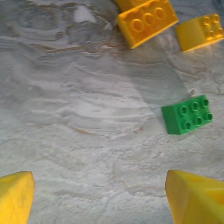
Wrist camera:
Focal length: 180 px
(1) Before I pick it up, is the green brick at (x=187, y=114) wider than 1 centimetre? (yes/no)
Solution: Yes.
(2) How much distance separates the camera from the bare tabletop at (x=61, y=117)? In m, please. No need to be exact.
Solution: Depth: 0.16 metres.
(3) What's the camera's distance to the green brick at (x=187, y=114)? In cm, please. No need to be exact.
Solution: Close to 19 centimetres.
